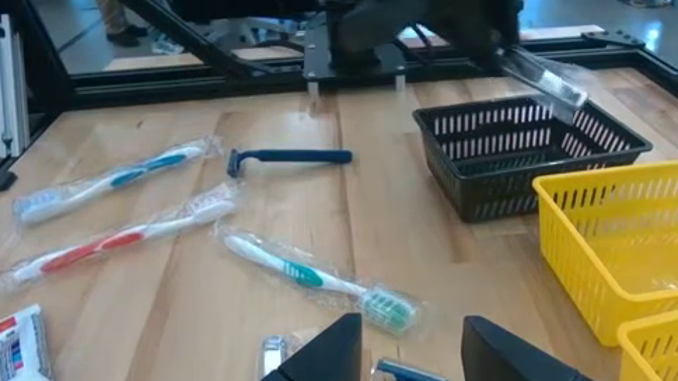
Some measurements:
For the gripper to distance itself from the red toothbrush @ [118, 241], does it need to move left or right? right
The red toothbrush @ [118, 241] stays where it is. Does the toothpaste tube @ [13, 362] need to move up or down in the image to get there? up
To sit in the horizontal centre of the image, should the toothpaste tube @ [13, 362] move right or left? right
